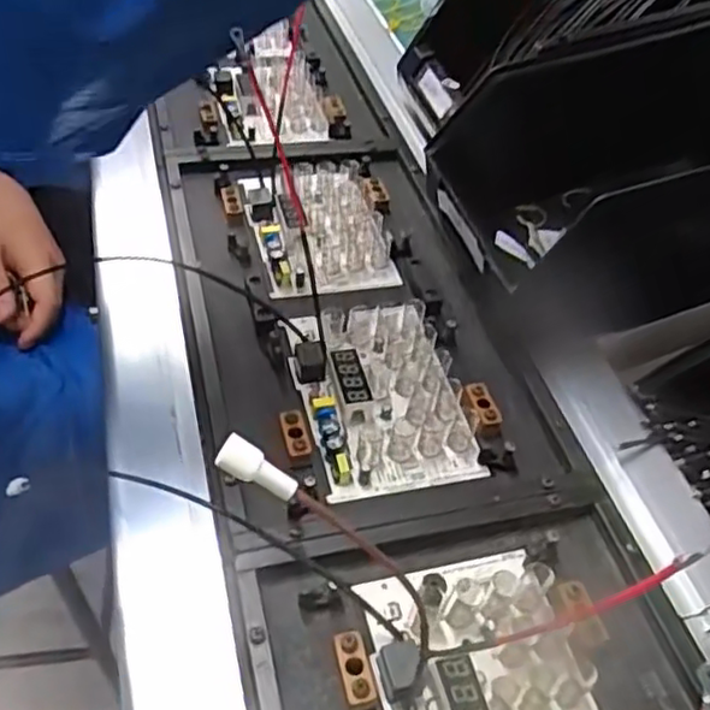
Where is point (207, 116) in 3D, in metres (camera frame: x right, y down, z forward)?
(-0.125, -0.203, 0.630)

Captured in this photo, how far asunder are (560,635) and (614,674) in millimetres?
29

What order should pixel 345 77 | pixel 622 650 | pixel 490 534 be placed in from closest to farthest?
pixel 622 650, pixel 490 534, pixel 345 77

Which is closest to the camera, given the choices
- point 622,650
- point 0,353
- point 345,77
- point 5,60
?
point 5,60

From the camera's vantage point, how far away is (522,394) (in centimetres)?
43.7

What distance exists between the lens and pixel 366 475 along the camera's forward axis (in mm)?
392

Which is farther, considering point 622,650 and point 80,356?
point 80,356

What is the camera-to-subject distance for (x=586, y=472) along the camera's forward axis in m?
0.400

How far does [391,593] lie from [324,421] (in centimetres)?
10.0

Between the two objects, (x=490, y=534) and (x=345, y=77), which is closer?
(x=490, y=534)

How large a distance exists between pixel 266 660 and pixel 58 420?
371 millimetres

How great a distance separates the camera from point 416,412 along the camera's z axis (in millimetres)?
430

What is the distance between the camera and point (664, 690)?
13.09 inches

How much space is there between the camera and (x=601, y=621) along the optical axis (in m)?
0.344

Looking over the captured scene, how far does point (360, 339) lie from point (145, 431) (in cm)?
15.8

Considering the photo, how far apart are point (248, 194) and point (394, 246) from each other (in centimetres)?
12.1

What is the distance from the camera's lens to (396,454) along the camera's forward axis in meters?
0.408

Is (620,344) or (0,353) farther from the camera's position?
(0,353)

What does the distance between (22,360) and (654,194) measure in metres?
0.489

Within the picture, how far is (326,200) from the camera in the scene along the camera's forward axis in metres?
0.567

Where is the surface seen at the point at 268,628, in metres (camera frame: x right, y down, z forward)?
(-0.038, 0.122, 0.330)

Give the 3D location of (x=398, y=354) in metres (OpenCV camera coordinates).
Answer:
(0.027, 0.000, 0.459)

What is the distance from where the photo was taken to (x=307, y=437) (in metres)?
0.399
